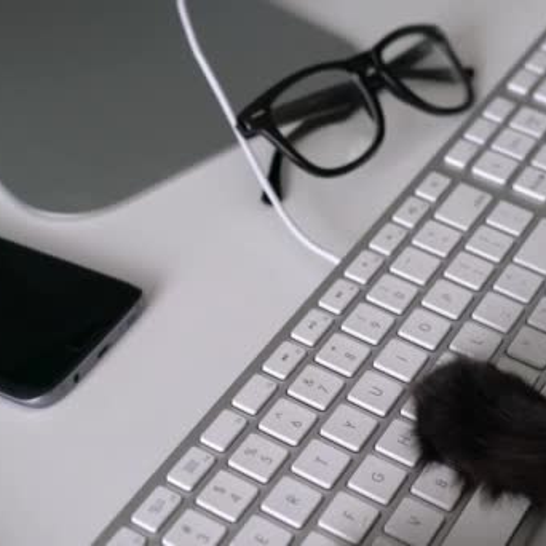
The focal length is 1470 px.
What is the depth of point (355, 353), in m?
0.558
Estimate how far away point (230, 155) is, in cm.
64.4
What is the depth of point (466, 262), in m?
0.588
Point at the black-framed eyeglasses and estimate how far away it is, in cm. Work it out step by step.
Position in the image: (355, 101)
Edge pixels: (248, 138), (457, 58)
Size in the image = √((457 − 248)² + (138 − 58)²) = 224 px
Actual size ≈ 10.1 cm
Distance = focal length × actual size / size in the image = 1470 × 10.1 / 224 = 66.3 cm
